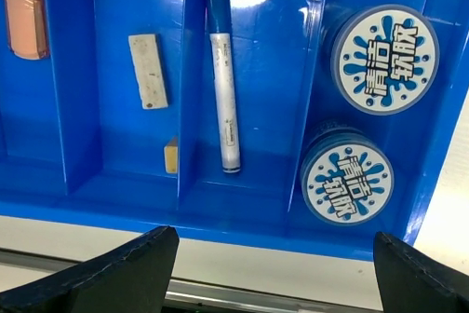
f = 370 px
### Need to know how long the grey block is before moving on. I need it in cm.
About 5.3 centimetres

### Estimate depth: the grey block. I need it in cm.
About 27.5 centimetres

### Give your best guess for how wide the grey block is. I need it in cm.
About 2.0 centimetres

### What distance is there between the orange stick at (26, 17) and the white pen at (224, 91) (cm)?
About 14.3 centimetres

